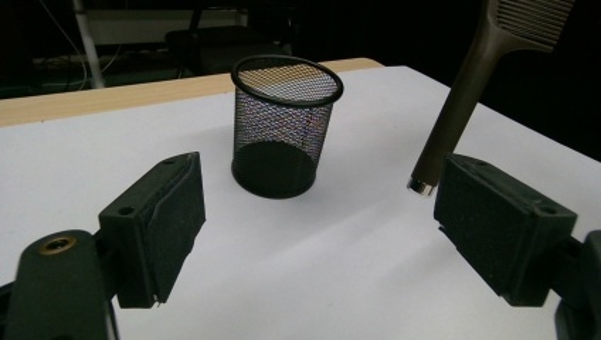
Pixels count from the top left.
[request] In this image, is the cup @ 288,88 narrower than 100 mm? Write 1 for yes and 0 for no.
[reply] 1
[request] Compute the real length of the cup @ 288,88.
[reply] About 128 mm.
